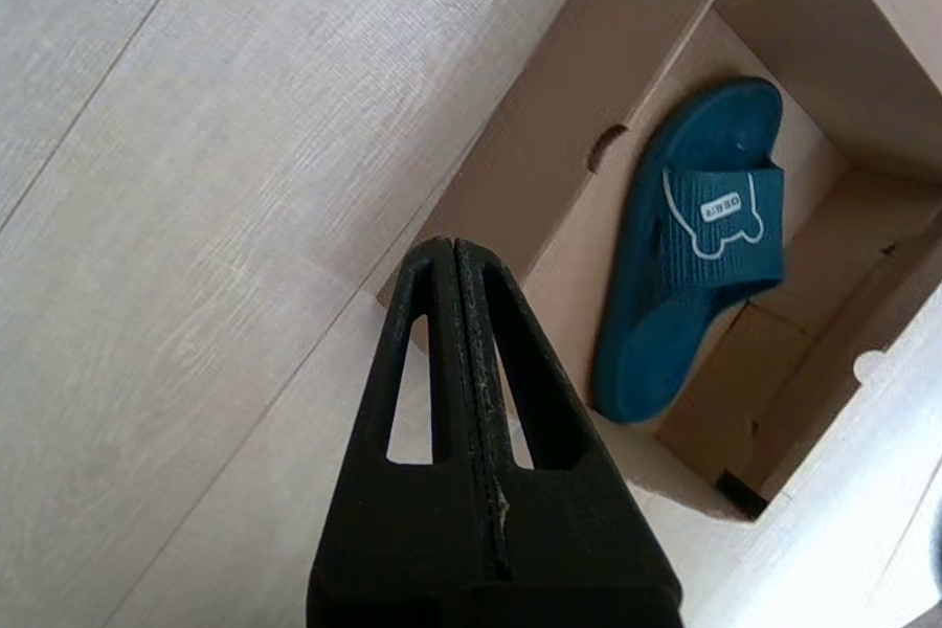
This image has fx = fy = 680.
Question: Could you work out the distance between the shoebox at <878, 5> and the slipper at <701, 227> in metres? Digits only.
Answer: 0.164

Question: What's the camera's distance to the shoebox at <878, 5> in metres? Digits only.
Answer: 0.401

Question: Planning a pinch grasp on the slipper at <701, 227>: how wide is it in metres? Digits only.
Answer: 0.121

Question: Estimate the physical length of the slipper at <701, 227> from the picture. (Unit: metres) Digits only.
Answer: 0.250

